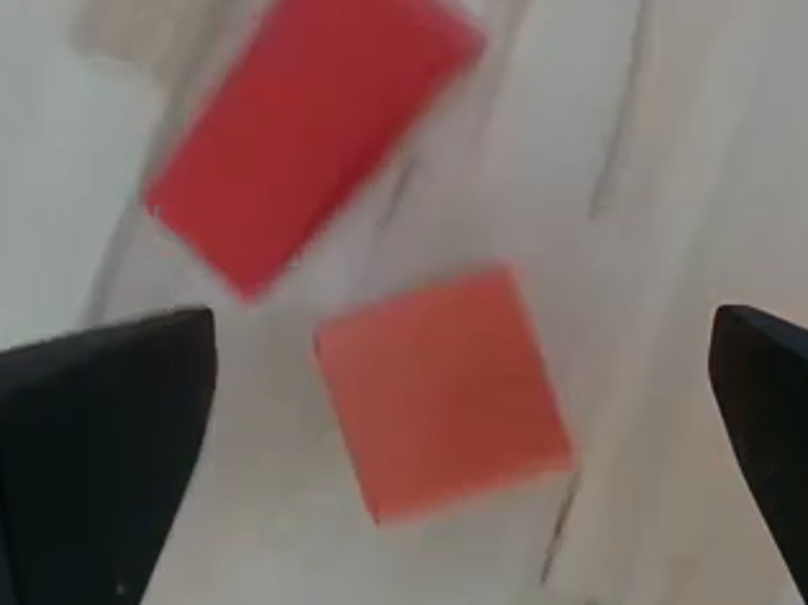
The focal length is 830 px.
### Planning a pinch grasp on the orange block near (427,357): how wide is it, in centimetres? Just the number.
3.0

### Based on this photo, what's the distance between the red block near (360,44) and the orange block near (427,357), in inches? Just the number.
2.0

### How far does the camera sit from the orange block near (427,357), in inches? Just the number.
4.5

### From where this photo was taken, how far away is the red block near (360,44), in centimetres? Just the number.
13.0

